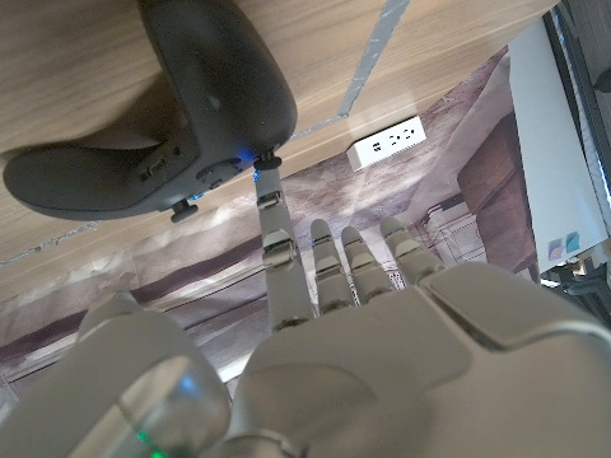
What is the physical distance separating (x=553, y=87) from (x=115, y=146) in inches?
77.16

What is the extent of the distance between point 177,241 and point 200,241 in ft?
0.151

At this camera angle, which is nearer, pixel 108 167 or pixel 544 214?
pixel 108 167

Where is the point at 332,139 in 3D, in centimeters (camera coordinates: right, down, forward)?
(4.3, -12.8, 44.6)

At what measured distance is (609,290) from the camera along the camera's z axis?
66.23 inches

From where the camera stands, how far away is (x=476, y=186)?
0.634m

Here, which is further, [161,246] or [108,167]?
[161,246]

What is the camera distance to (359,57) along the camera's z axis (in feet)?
0.693

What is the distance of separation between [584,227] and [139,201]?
208.7 cm

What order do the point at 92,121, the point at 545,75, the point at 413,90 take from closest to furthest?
the point at 92,121, the point at 413,90, the point at 545,75

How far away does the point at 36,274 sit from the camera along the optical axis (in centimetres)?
47.2

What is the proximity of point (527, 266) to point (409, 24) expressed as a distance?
674 millimetres

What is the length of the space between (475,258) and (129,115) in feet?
2.272

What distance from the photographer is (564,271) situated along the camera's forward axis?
5.515 feet

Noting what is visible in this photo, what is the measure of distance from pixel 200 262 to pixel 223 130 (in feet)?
1.742

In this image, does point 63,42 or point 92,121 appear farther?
point 92,121

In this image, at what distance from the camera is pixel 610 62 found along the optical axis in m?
1.240

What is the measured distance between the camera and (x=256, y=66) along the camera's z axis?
0.373 feet

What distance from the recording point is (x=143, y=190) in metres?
0.154

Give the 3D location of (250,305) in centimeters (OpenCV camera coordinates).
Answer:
(-11.9, 15.3, 61.5)

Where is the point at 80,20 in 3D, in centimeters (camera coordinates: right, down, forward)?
(-7.3, -6.2, 9.6)

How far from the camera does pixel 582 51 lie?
133.1 cm

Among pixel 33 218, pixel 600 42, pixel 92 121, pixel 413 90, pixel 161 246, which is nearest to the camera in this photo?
pixel 92 121
